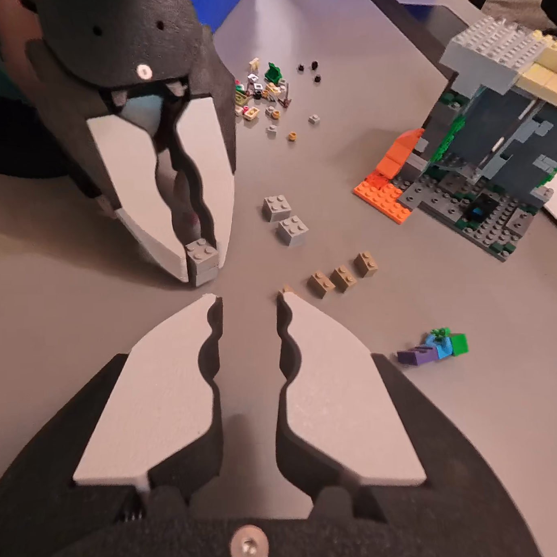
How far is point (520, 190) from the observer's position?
32.3 centimetres

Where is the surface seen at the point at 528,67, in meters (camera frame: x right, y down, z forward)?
(0.166, -0.138, 0.257)

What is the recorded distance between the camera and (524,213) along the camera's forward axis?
31.4 cm

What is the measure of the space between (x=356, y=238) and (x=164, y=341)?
0.199 metres

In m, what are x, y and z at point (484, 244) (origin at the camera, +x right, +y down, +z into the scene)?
(0.163, -0.023, 0.283)

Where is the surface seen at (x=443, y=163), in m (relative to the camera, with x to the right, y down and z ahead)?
(0.148, -0.101, 0.329)

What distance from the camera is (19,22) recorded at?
17.0cm

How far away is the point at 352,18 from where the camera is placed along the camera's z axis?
51.0 cm

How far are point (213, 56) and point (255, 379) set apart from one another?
176 millimetres

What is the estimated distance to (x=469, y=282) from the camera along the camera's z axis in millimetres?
261

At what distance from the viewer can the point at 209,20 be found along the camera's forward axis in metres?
0.375

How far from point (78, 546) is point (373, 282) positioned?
224 mm

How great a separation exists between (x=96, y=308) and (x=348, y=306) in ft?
0.527

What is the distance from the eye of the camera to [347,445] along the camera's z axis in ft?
0.217

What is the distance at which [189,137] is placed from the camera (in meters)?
0.183

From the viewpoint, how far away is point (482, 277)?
26.7 cm
